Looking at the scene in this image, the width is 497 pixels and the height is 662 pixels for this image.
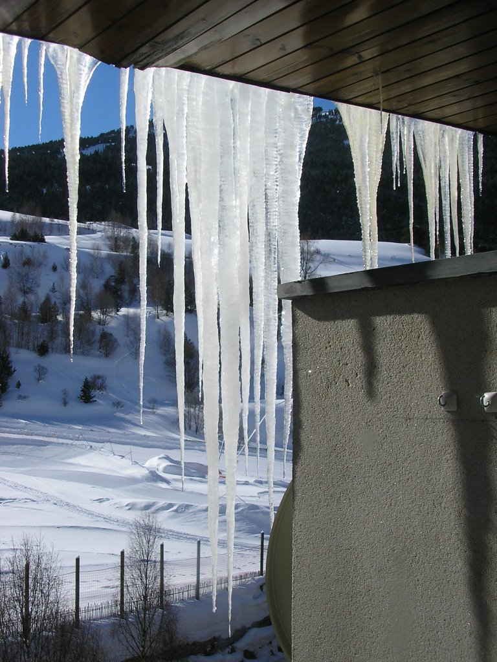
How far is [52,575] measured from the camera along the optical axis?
34.9ft

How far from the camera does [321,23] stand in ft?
4.47

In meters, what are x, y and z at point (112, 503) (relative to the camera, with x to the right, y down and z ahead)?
(-3.06, 3.88, 13.90)

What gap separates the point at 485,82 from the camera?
180cm

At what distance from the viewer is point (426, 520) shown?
4.17 ft

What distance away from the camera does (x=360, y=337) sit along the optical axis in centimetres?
142

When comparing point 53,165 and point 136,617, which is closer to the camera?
point 136,617

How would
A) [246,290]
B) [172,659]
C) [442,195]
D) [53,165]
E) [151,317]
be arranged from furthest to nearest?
[53,165], [151,317], [172,659], [442,195], [246,290]

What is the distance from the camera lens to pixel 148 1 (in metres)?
1.21

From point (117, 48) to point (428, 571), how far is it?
133cm

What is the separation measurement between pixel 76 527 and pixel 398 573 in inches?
487

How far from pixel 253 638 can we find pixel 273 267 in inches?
388

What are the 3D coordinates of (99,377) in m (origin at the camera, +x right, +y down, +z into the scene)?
(-6.04, 1.87, 25.02)

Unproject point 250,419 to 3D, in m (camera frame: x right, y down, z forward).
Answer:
(0.05, 2.64, 18.48)

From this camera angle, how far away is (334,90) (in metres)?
1.80

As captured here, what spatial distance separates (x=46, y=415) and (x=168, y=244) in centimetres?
1874

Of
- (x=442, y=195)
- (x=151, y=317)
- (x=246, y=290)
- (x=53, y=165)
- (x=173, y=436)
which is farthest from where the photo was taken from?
(x=53, y=165)

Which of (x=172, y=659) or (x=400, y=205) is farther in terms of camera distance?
(x=400, y=205)

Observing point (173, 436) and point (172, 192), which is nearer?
point (172, 192)

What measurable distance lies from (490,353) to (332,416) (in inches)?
17.2

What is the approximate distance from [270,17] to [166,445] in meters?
18.8

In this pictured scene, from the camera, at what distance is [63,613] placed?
9.78m

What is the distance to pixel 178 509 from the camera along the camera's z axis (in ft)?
44.8
